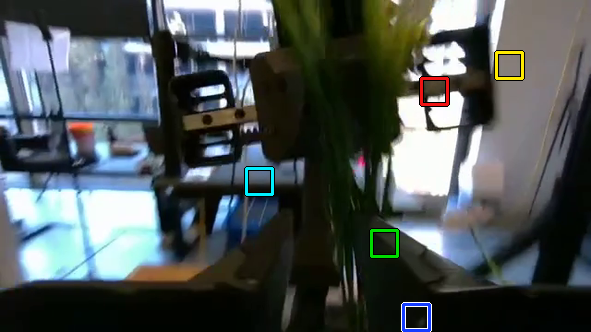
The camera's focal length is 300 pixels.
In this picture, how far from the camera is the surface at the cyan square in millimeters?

The estimated depth of the surface at the cyan square from the camera is 892 mm.

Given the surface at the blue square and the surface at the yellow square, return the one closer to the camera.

Looking at the surface at the blue square and the surface at the yellow square, what sits nearer the lens is the surface at the blue square.

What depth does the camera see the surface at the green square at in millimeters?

Seen from the camera, the surface at the green square lies at a depth of 77 mm.

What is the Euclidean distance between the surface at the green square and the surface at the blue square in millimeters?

The surface at the green square and the surface at the blue square are 19 mm apart.

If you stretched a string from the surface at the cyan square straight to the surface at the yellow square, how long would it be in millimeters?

A string stretched from the surface at the cyan square to the surface at the yellow square would measure 2591 mm.

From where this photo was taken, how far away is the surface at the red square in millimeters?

From the lens, the surface at the red square is about 178 mm away.

